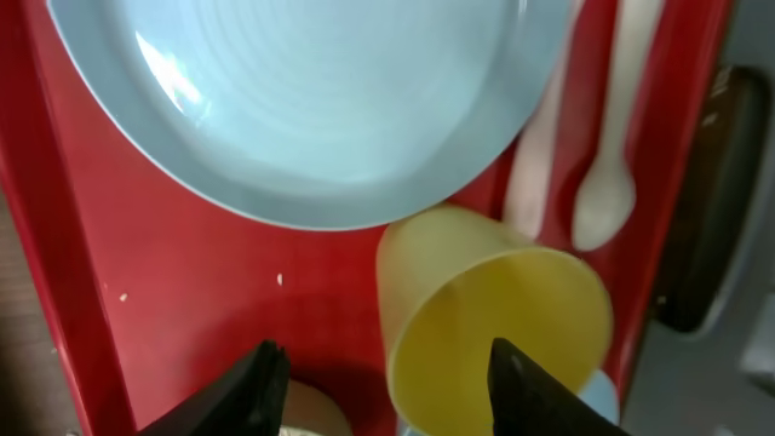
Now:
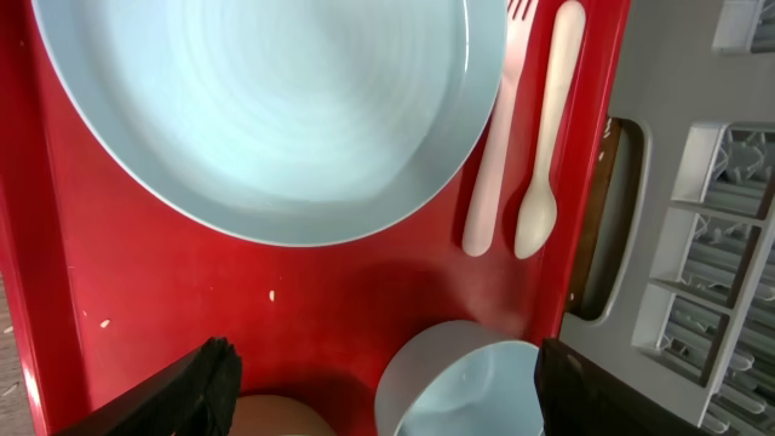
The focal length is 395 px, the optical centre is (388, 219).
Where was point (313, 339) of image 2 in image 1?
[327, 327]
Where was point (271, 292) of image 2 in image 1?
[279, 275]
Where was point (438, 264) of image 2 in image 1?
hidden
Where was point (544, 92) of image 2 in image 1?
[615, 38]
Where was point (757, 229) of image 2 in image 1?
out of view
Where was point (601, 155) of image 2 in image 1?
[710, 119]
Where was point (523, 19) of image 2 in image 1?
out of view
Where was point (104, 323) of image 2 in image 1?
[123, 297]
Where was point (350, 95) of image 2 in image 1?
[350, 59]
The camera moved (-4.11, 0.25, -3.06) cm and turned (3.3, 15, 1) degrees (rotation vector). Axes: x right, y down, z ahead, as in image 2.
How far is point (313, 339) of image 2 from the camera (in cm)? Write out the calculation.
Match in image 1: (327, 327)
Lens distortion: small
Corrected for the turn = (327, 327) rotated by (-3.3, -15, -1) degrees = (214, 364)
Shift in x = 214 - 313 = -99 px
Pixels from centre = 214 - 388 = -174 px
Depth = (focal length * move right - pixels from centre * move ahead) / shift = (395 * (-4.11) - (-174) * (-3.06)) / (-99) = (-1623.45 - 532.44) / (-99) = -2155.89 / (-99) = 21.8 cm
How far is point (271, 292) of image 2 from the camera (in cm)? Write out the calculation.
Match in image 1: (279, 275)
Lens distortion: small
Corrected for the turn = (279, 275) rotated by (-3.3, -15, -1) degrees = (155, 310)
Shift in x = 155 - 271 = -116 px
Pixels from centre = 155 - 388 = -233 px
Depth = (focal length * move right - pixels from centre * move ahead) / shift = (395 * (-4.11) - (-233) * (-3.06)) / (-116) = (-1623.45 - 712.98) / (-116) = -2336.43 / (-116) = 20.1 cm
